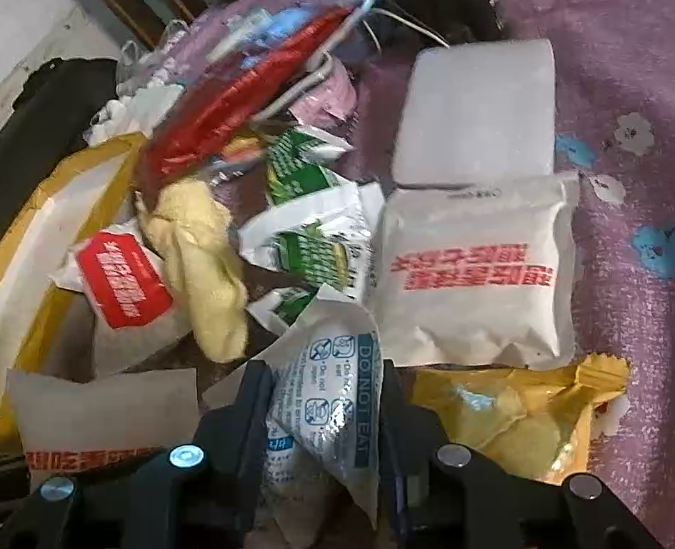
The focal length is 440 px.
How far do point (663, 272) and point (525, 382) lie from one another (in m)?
0.060

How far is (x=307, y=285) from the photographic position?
0.157 m

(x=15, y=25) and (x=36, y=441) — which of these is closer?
(x=36, y=441)

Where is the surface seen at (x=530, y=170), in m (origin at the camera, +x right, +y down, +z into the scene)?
(0.071, -0.038, 0.148)

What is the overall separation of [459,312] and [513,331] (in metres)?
0.019

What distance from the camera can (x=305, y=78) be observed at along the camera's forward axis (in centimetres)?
22.9

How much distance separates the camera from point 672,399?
0.094 meters

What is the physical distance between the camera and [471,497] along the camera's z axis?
0.067m

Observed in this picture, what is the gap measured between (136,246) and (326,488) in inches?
6.78

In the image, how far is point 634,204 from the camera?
12.9 centimetres

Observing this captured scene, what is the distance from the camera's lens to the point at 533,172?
0.147m

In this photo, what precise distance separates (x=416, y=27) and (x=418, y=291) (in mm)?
140

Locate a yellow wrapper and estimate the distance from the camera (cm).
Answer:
(511, 419), 10.1 cm

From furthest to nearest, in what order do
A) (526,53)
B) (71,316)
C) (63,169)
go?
(63,169) → (71,316) → (526,53)

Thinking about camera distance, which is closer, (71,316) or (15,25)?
(71,316)

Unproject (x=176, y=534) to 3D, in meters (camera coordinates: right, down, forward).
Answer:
(-0.025, 0.042, 0.058)

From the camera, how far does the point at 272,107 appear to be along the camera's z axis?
0.763 ft

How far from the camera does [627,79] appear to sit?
0.156 metres
